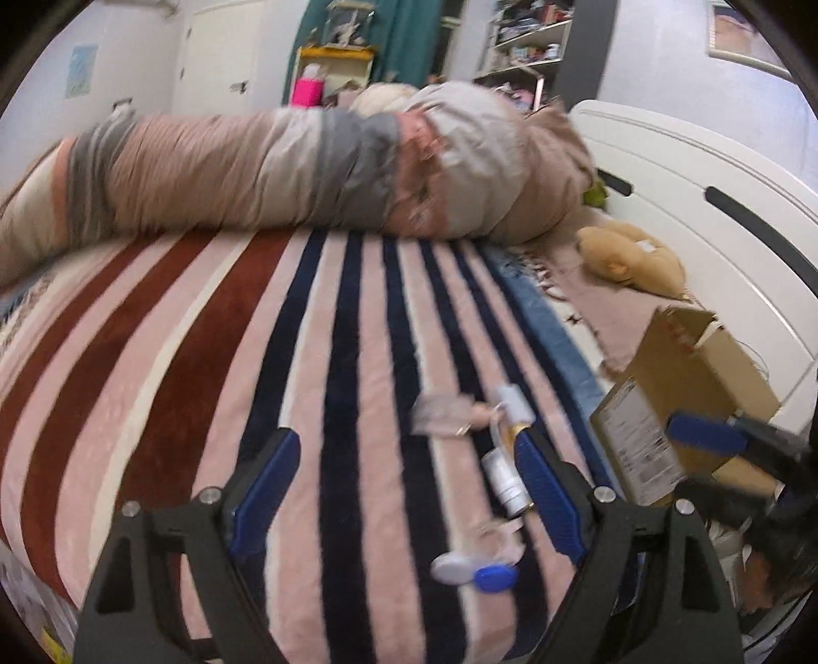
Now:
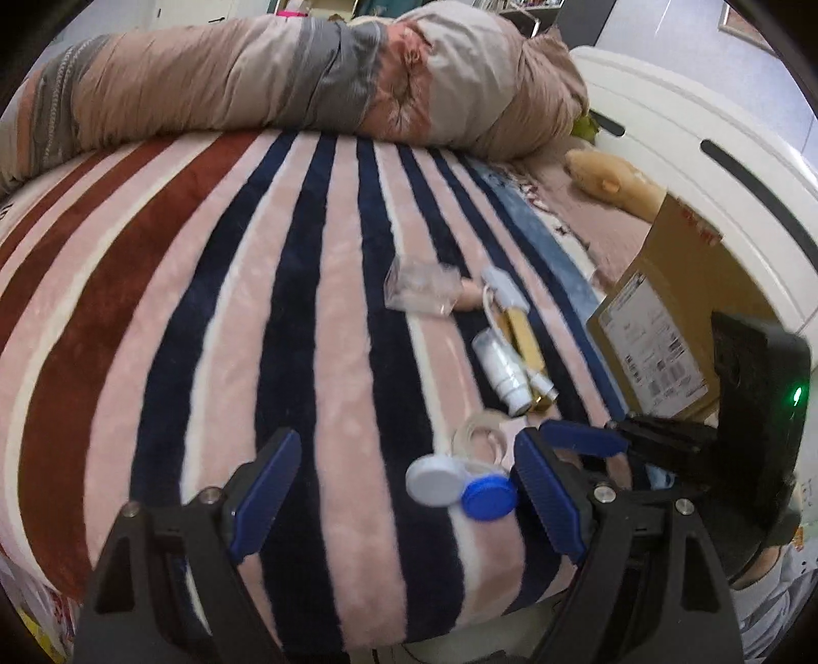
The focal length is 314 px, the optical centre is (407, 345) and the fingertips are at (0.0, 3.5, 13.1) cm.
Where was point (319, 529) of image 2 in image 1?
[365, 601]
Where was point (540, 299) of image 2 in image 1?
[546, 404]
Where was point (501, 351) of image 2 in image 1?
[505, 466]
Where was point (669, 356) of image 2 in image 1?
[655, 451]
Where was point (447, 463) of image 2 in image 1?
[458, 559]
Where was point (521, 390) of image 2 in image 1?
[518, 498]
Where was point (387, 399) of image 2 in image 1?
[415, 508]
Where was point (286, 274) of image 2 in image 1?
[332, 407]
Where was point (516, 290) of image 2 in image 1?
[522, 404]
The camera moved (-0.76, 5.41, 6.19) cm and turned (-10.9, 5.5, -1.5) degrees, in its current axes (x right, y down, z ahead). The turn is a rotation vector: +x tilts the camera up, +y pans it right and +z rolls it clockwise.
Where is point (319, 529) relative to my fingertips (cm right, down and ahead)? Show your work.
In image 1: (365, 601)
Lens distortion: noticeable, but triangulation still works here
Without the rotation = (365, 601) rotated by (10.9, -5.5, 1.5) degrees = (335, 516)
Disparity in x = 335 − 319 = 16 px
Pixels from centre = 335 − 407 = -72 px
Depth = (focal length × move right − pixels from centre × move ahead) / disparity = (314 × (-0.76) − (-72) × 6.19) / 16 = (-238.64 − (-445.68)) / 16 = 207.04 / 16 = 12.9 cm
Right of the camera ≈ -4.3 cm
Down from the camera ≈ 9.0 cm
From the fingertips = (right, down, depth) − fingertips = (-4.3, 9.0, 12.9) − (0.0, 3.5, 13.1) = (-4.3, 5.5, -0.2) cm
Between the fingers? no
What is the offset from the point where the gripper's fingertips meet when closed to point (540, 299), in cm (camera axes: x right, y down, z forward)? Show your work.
In image 1: (546, 404)
Lens distortion: too large to triangulate
Estimated depth ≈ 30.3 cm
Right of the camera ≈ 13.8 cm
Down from the camera ≈ -4.7 cm
From the fingertips = (right, down, depth) − fingertips = (13.8, -4.7, 30.3) − (0.0, 3.5, 13.1) = (13.8, -8.2, 17.2) cm
Between the fingers? no
